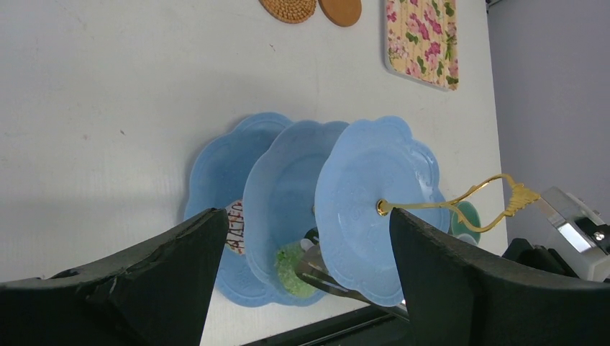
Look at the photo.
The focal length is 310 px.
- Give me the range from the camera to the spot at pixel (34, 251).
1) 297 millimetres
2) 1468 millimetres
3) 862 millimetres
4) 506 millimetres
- 1
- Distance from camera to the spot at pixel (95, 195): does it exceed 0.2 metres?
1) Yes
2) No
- 1
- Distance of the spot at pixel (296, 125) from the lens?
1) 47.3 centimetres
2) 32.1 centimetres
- 2
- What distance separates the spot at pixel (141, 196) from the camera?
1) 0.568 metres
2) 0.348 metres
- 2
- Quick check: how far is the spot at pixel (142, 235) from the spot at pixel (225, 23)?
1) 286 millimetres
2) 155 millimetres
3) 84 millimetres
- 1
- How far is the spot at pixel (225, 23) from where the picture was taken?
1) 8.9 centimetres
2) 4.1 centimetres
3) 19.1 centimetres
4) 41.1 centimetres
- 4
